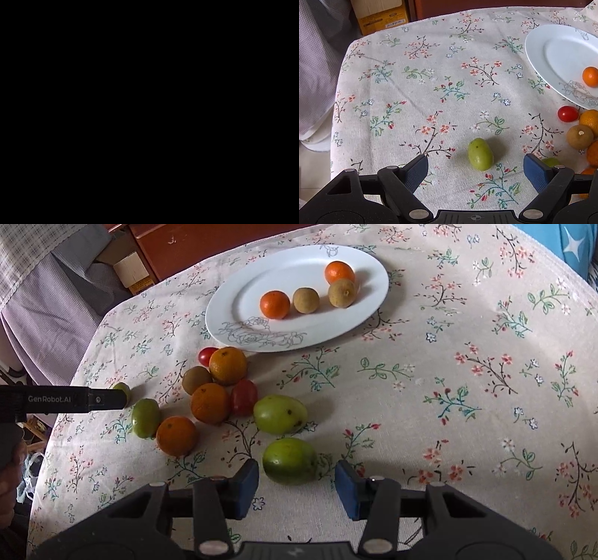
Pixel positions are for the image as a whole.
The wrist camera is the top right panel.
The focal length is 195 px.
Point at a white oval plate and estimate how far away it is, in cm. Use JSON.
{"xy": [559, 53], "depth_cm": 28.6}
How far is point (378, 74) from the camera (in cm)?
24.5
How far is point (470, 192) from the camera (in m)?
0.166
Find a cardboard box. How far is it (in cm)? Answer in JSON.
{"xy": [380, 6], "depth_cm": 36.7}
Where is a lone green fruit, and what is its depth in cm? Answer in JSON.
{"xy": [480, 154], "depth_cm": 16.9}
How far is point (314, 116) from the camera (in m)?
0.375
